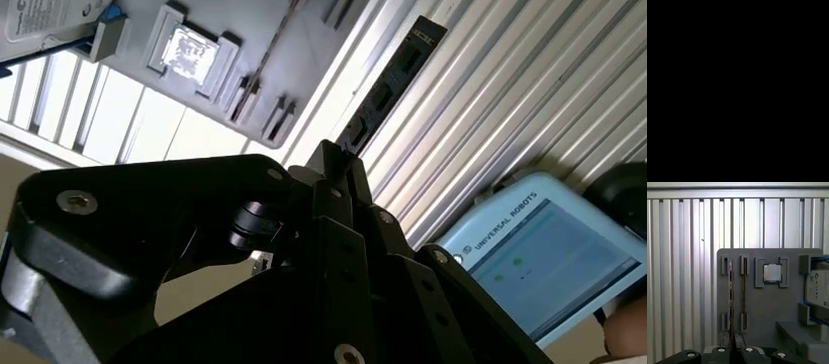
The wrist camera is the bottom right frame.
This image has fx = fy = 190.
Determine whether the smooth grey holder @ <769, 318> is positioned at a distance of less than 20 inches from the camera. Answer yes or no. Yes
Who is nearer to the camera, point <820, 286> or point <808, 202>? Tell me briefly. Should be point <820, 286>.
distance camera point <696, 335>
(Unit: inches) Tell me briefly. 14.6 inches or so.
